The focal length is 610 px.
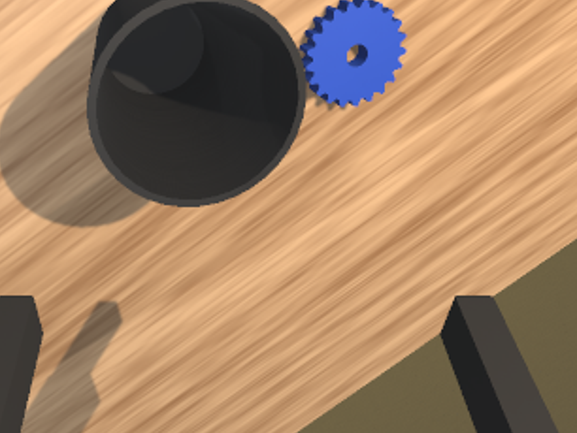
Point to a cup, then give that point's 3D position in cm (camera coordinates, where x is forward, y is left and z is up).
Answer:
(193, 95), at (27.4, 4.4, 5.6)

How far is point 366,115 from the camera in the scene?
337 mm

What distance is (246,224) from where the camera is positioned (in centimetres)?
34.3

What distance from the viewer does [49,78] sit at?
0.263 metres

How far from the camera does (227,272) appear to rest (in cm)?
35.4

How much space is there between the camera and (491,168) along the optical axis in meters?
0.388

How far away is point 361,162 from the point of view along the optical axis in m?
0.351

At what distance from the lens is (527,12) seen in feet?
1.122

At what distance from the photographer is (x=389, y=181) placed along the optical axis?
1.197ft

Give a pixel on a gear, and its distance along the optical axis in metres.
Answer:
(336, 44), 0.298 metres
